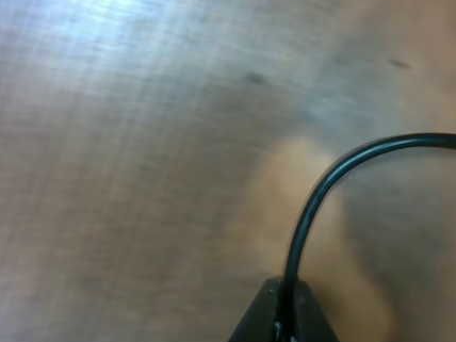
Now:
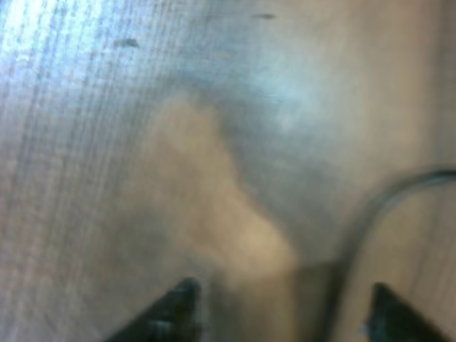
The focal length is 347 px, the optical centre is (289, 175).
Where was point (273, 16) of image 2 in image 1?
[400, 62]
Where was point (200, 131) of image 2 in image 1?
[308, 175]
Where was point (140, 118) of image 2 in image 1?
[249, 155]
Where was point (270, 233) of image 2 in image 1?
[363, 291]
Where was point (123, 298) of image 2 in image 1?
[202, 340]
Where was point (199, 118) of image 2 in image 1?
[309, 161]
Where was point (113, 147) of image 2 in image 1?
[218, 182]
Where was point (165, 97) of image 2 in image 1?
[278, 135]
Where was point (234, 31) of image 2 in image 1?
[359, 74]
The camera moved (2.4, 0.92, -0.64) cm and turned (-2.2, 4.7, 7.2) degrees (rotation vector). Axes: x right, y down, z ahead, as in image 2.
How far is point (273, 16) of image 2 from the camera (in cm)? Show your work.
Match in image 1: (400, 62)
Lens distortion: small
Corrected for the turn = (400, 62) rotated by (2.2, -4.7, -7.2) degrees = (355, 38)
Disparity in x = 355 - 273 = 82 px
Pixels from centre = 355 - 289 = 66 px
Depth = (focal length * move right - pixels from centre * move ahead) / disparity = (347 * 2.4 - 66 * (-0.64)) / 82 = (832.8 - (-42.24)) / 82 = 875.04 / 82 = 10.7 cm
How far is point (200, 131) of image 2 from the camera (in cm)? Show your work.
Match in image 1: (308, 175)
Lens distortion: small
Corrected for the turn = (308, 175) rotated by (2.2, -4.7, -7.2) degrees = (279, 161)
Disparity in x = 279 - 200 = 79 px
Pixels from centre = 279 - 289 = -10 px
Depth = (focal length * move right - pixels from centre * move ahead) / disparity = (347 * 2.4 - (-10) * (-0.64)) / 79 = (832.8 - 6.4) / 79 = 826.4 / 79 = 10.5 cm
